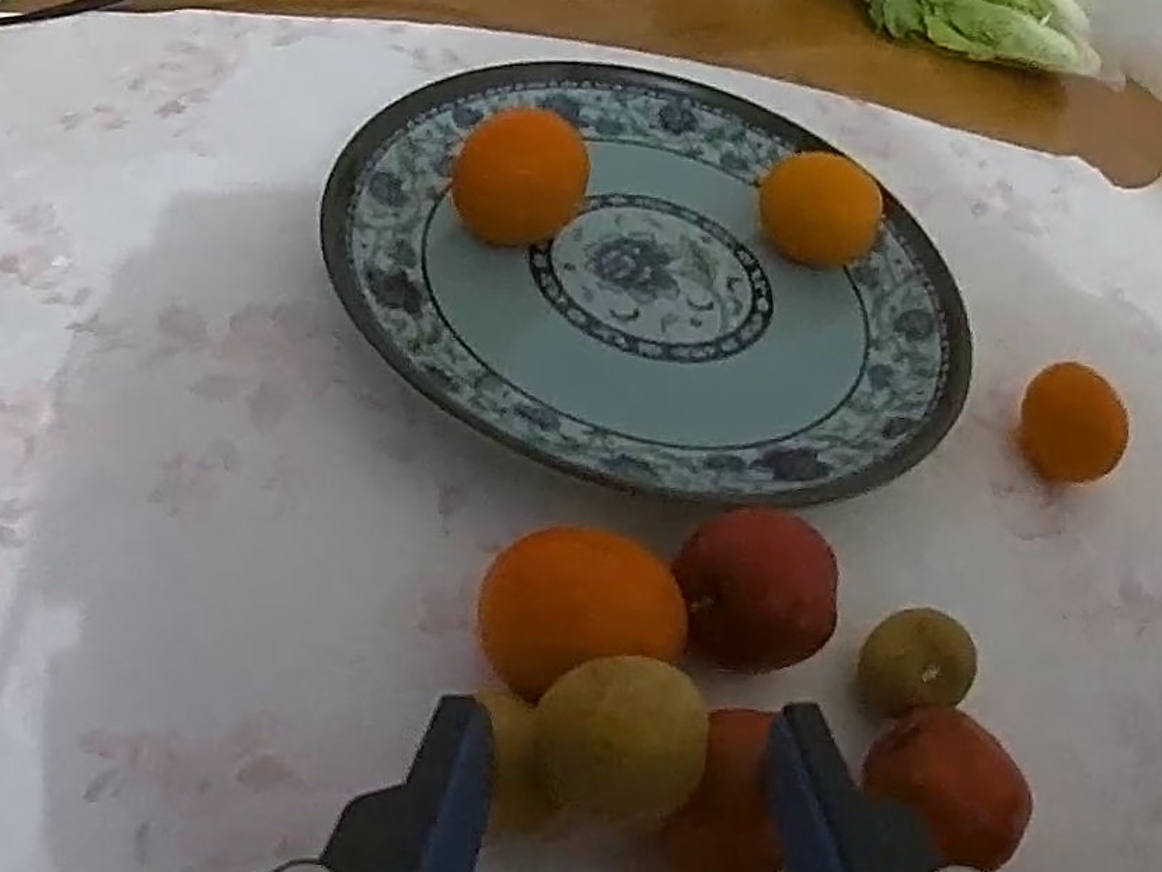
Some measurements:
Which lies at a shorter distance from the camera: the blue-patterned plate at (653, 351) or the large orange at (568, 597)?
the large orange
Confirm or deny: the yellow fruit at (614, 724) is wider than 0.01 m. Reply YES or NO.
YES
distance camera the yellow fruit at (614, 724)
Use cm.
11.9 cm
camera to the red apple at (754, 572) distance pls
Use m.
0.153 m
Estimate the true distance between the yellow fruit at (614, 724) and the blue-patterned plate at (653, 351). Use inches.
4.5 in
